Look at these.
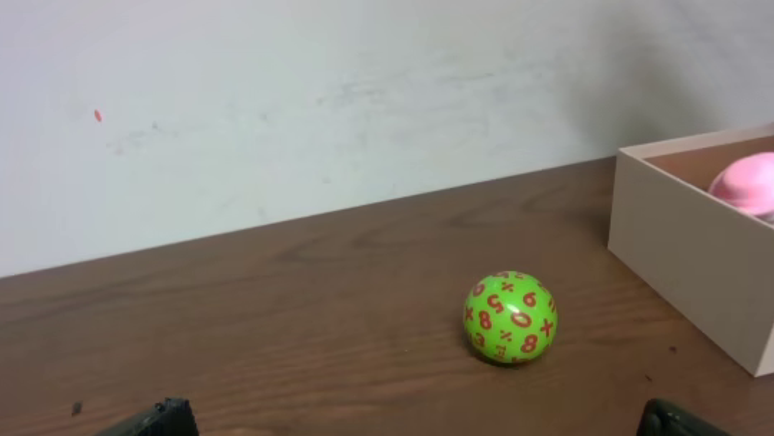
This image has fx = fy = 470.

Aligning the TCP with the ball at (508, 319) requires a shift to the right.
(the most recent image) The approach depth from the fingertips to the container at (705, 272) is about 22.0 centimetres.
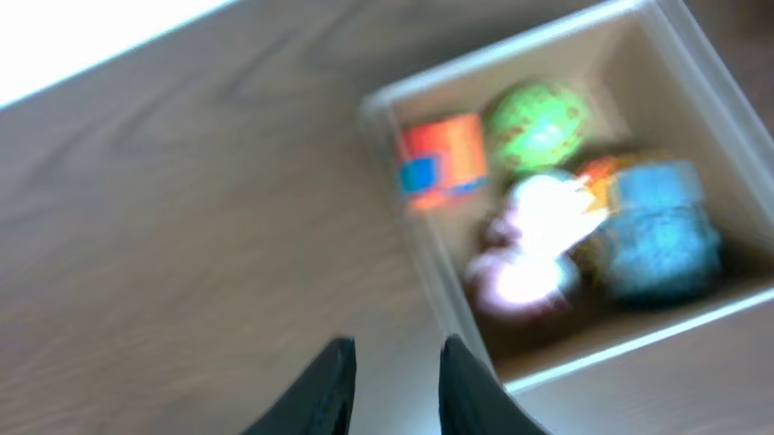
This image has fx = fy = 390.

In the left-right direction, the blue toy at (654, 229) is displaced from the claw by 16.0 centimetres to the right.
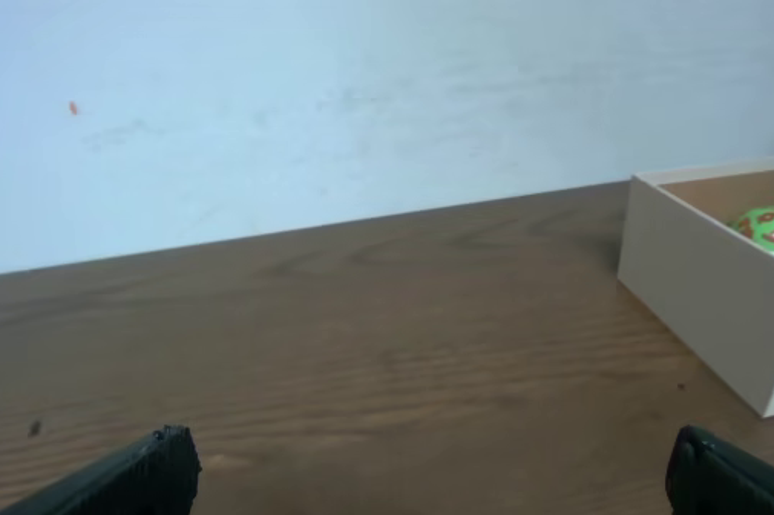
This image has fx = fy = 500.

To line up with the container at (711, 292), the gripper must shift right.
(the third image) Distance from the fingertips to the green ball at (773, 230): 42.8 centimetres.
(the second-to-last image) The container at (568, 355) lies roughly 17.3 centimetres from the fingertips.
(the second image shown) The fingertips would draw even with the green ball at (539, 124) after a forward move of 19.8 centimetres.
